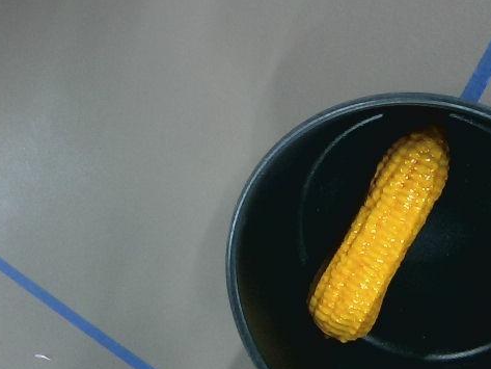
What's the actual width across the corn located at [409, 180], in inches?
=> 1.2
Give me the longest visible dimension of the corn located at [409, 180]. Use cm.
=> 12.9
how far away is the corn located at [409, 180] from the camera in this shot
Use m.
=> 0.248
